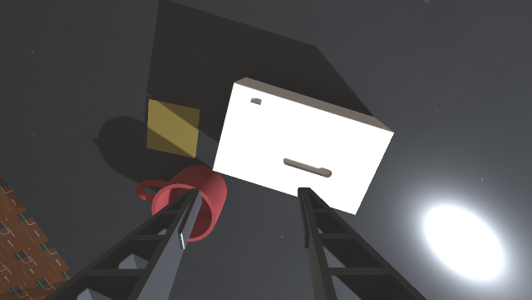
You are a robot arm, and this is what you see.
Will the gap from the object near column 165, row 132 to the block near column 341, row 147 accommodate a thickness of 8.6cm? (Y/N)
N
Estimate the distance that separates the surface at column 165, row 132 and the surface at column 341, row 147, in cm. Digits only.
23.7
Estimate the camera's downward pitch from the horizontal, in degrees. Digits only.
70
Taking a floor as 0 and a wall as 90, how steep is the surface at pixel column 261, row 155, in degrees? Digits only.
0
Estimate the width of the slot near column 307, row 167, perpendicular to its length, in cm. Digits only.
1.0
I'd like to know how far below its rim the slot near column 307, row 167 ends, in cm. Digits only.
0.7
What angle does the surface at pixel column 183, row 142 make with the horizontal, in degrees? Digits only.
0
